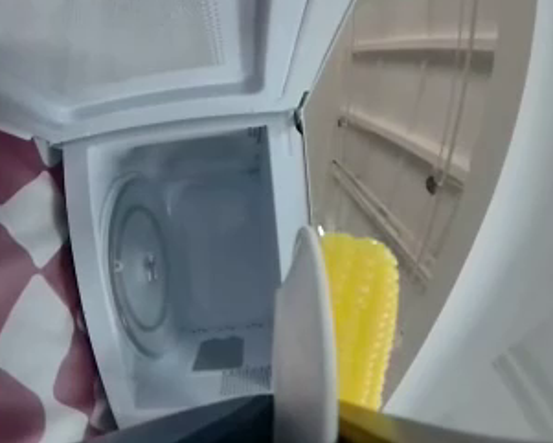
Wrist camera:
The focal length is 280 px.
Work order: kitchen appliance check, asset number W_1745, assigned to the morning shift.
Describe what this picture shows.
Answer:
A white plate with a yellow ear of corn on it is held in front of an open white microwave, in a view turned on its side.
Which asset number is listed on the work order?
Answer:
W_1745
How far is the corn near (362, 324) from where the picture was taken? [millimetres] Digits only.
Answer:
111
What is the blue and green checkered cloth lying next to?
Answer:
The checkered cloth is dark red and white, not blue and green, and it is next to the microwave.
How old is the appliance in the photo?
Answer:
Can't tell from the photo.
